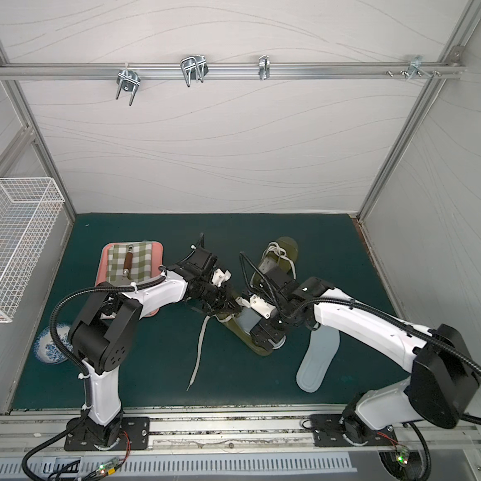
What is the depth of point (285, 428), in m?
0.77
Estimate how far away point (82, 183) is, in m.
1.13
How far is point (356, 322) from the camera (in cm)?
52.1
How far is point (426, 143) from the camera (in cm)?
92.8
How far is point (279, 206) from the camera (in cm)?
123.0
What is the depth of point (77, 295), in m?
0.48
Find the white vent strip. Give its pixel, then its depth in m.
(253, 465), 0.713 m
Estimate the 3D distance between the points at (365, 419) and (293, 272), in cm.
48.8
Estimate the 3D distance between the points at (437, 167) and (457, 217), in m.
0.17
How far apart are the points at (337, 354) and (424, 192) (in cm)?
56.1
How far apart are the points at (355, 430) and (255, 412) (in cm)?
23.7
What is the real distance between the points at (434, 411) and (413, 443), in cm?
42.6
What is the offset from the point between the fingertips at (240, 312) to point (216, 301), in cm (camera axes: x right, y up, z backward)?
-7.2, 4.4, 6.8
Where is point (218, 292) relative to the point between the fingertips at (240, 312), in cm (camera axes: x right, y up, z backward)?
-6.6, 6.7, 6.0
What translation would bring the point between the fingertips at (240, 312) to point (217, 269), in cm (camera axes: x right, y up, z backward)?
-6.6, 12.2, -0.9
